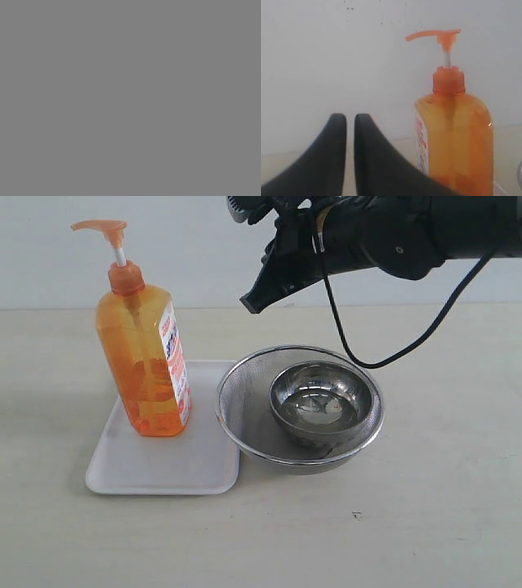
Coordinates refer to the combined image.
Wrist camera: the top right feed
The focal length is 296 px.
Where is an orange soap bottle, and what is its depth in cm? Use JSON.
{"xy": [457, 134], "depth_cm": 33.4}
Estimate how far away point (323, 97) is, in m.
0.636
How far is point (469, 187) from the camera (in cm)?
34.7
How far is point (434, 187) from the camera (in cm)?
6.2
